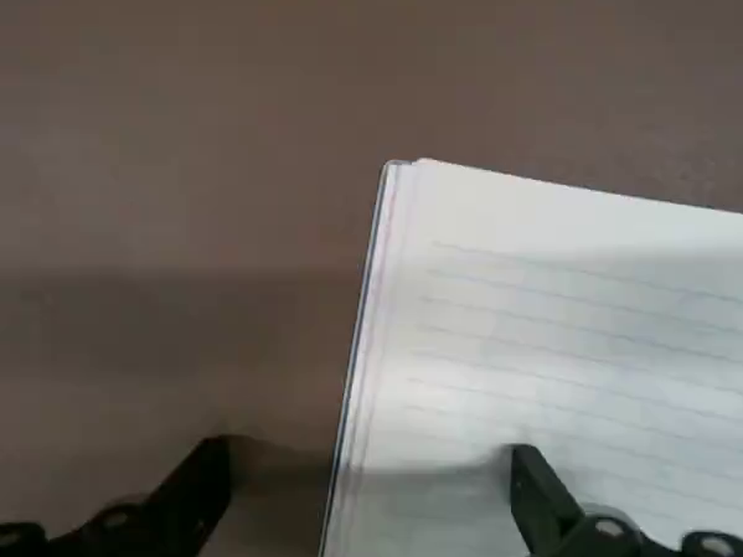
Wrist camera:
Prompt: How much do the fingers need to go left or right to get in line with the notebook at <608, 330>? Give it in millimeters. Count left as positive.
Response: -67

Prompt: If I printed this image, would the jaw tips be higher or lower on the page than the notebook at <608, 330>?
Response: lower

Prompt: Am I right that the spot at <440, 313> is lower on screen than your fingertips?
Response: no

